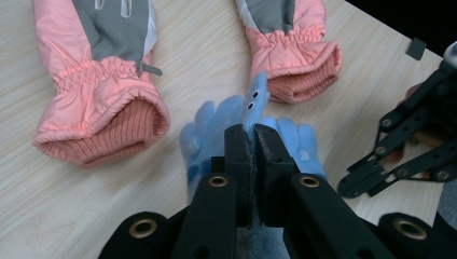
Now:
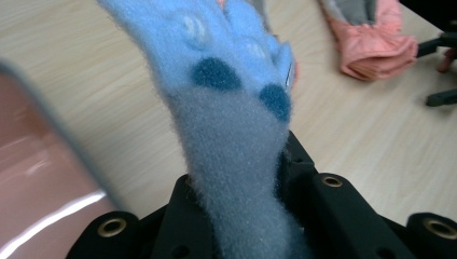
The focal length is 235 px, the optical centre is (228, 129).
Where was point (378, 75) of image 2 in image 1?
[292, 98]
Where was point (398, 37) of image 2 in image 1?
[317, 45]
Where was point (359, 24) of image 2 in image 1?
[271, 31]
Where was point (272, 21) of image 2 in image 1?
[167, 35]
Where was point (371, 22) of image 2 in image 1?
[288, 26]
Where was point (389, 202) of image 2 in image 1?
out of view
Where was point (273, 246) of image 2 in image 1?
moved
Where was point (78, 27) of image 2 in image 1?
out of view
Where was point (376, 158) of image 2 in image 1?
hidden
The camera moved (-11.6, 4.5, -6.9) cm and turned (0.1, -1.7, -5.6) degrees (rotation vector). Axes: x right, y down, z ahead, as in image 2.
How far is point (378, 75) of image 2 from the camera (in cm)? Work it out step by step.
In image 1: (292, 98)
Lens distortion: small
Without the rotation = (292, 98) rotated by (-0.1, 1.7, 5.6) degrees = (302, 105)
Parallax in x = 302 − 378 = -76 px
Pixels from centre = 302 − 228 = 74 px
Depth = (focal length × move right − pixels from centre × move ahead) ÷ parallax = (235 × (-11.6) − 74 × (-6.9)) ÷ (-76) = (-2726 − (-510.6)) ÷ (-76) = -2215.4 ÷ (-76) = 29.2 cm
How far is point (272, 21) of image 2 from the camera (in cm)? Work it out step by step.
In image 1: (167, 35)
Lens distortion: small
Without the rotation = (167, 35) rotated by (-0.1, 1.7, 5.6) degrees = (184, 31)
Parallax in x = 184 − 272 = -88 px
Pixels from centre = 184 − 228 = -44 px
Depth = (focal length × move right − pixels from centre × move ahead) ÷ parallax = (235 × (-11.6) − (-44) × (-6.9)) ÷ (-88) = (-2726 − 303.6) ÷ (-88) = -3029.6 ÷ (-88) = 34.4 cm
